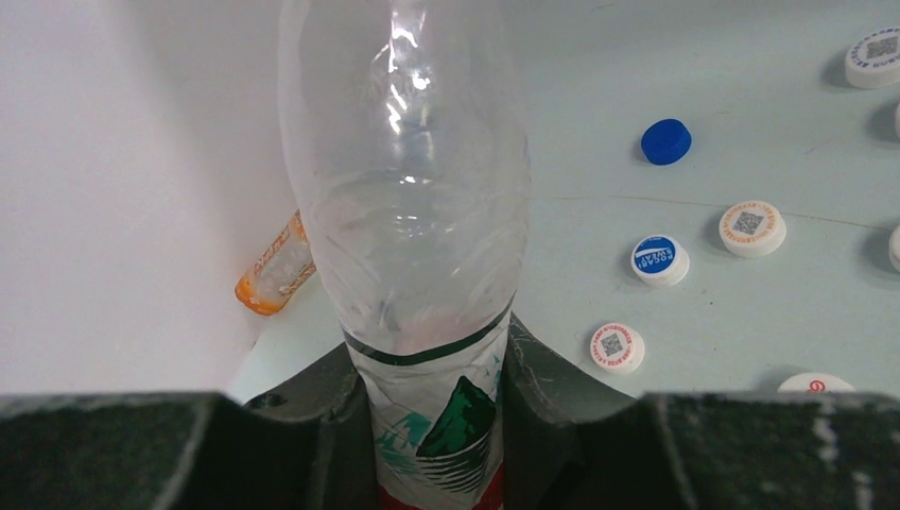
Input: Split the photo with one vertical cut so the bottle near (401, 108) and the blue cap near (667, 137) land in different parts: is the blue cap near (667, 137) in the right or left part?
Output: right
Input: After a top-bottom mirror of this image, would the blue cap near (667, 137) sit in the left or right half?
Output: right
